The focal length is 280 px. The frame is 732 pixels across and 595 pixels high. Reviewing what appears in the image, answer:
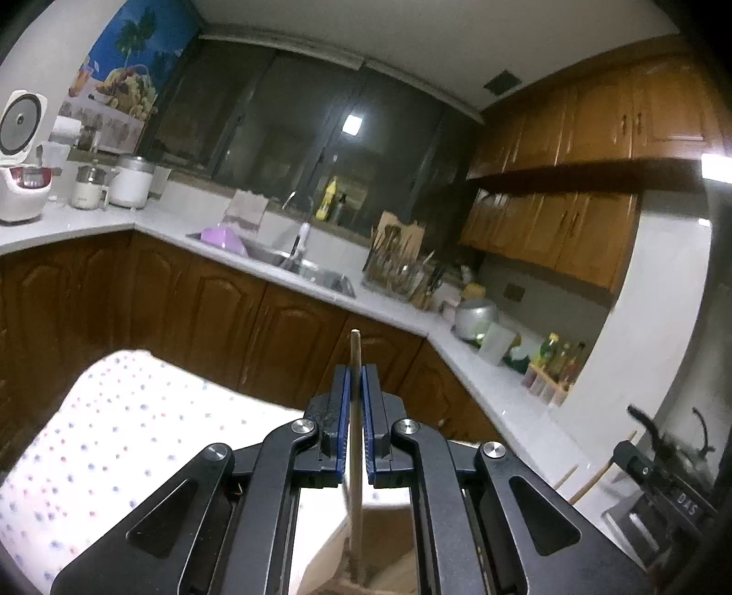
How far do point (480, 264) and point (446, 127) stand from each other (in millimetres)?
1021

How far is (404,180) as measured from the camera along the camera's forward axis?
5.593 feet

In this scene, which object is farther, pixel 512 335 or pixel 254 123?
pixel 254 123

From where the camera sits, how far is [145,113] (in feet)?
4.012

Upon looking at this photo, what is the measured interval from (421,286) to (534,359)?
2.400 feet

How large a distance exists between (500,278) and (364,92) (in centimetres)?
153.0

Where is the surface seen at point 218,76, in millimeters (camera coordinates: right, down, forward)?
(-950, -1598, 1363)

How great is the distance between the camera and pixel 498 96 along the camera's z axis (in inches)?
49.73

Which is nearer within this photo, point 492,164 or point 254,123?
point 492,164

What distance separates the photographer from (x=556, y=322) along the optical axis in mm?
1086

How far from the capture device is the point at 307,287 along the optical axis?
3.623ft

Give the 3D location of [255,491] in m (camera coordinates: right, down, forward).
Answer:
(-0.021, 0.041, 0.048)

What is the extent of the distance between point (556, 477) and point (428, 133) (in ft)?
6.431

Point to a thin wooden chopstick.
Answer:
(355, 458)

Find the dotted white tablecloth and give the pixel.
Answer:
(115, 435)

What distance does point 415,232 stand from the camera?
5.170 ft

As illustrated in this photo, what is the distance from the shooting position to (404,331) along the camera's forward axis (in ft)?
3.926

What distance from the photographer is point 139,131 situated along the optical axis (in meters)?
1.276

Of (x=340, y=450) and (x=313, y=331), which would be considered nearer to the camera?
(x=340, y=450)
